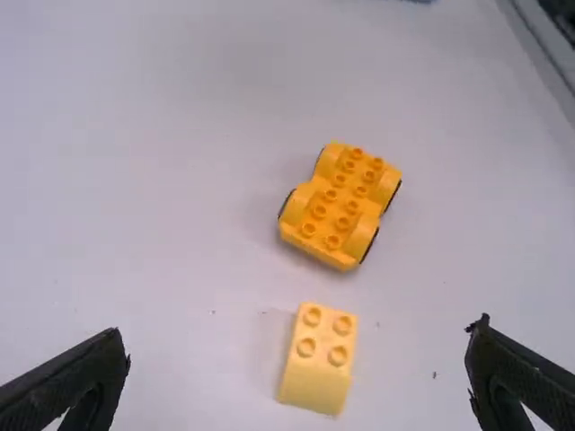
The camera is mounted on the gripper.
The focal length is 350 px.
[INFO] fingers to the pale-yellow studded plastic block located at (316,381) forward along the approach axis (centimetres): 4.8
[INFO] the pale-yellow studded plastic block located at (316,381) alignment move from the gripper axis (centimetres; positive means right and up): (1.0, -7.4)
